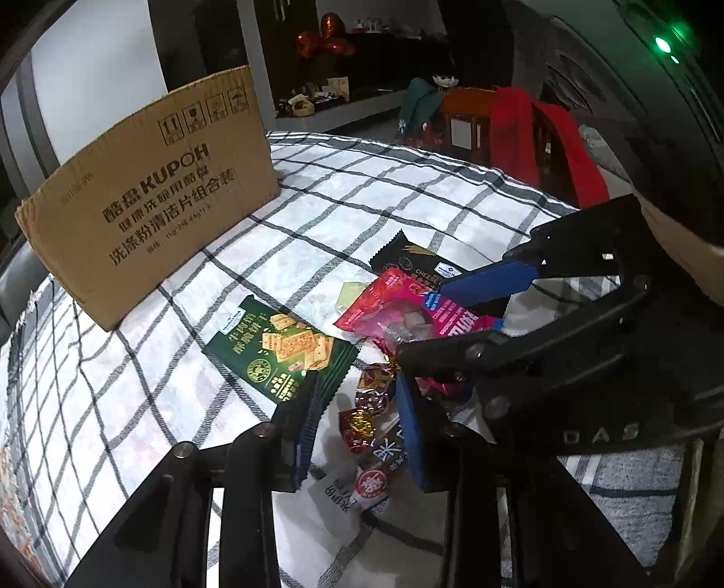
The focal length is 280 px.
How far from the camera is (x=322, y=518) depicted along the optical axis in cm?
10.1

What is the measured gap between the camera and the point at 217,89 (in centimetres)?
15.2

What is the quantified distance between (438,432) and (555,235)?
109 millimetres

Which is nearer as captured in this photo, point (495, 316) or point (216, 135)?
point (495, 316)

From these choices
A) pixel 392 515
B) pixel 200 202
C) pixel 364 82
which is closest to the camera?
pixel 392 515

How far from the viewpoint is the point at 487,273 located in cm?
12.8

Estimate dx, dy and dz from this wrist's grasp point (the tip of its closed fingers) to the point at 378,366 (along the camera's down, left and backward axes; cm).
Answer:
(-0.6, -1.0, -0.4)

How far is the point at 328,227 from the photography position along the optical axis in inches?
9.09

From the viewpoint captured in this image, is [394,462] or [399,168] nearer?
[394,462]

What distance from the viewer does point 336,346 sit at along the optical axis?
0.15m

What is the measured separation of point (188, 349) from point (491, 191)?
31.3 cm

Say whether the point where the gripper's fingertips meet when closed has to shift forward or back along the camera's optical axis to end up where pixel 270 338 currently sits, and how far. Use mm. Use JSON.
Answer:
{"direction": "forward", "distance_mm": 24}

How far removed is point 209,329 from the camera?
17.6 centimetres

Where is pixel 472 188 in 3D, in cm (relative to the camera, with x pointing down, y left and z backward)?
(-12.5, -12.0, -25.6)

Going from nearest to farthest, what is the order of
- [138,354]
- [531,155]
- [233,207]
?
1. [138,354]
2. [233,207]
3. [531,155]

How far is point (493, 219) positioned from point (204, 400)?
0.27 metres

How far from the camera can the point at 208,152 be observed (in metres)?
0.18

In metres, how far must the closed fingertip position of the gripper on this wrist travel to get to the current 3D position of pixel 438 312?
0.05

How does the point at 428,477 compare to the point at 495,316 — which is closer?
the point at 428,477

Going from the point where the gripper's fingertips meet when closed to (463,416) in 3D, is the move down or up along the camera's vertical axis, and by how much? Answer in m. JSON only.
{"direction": "down", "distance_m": 0.021}

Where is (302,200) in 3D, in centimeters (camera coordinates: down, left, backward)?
(-10.9, 5.7, -26.5)

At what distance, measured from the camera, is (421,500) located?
0.10m

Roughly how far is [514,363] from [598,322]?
28 mm

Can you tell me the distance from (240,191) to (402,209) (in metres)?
0.15

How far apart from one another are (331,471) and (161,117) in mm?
260

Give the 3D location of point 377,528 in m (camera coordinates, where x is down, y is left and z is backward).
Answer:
(0.099, -0.008, -0.096)

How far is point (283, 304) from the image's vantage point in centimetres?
18.4
